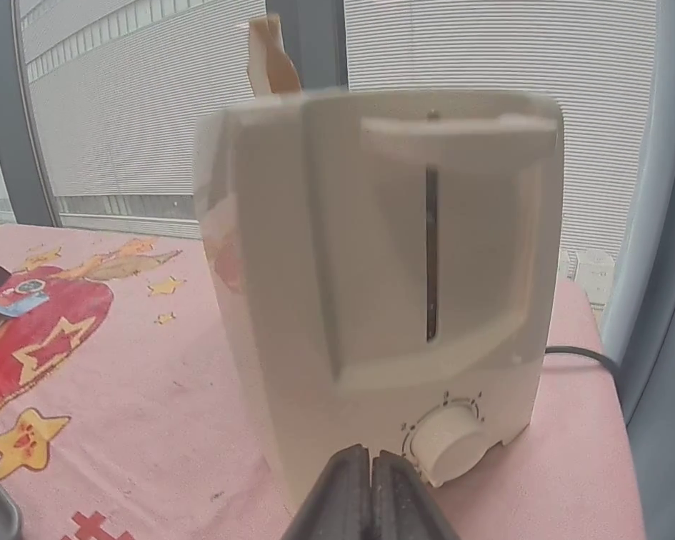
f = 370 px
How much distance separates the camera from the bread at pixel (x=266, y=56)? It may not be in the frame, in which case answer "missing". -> 13.5 cm
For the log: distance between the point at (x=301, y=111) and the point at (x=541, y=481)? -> 18.4 cm
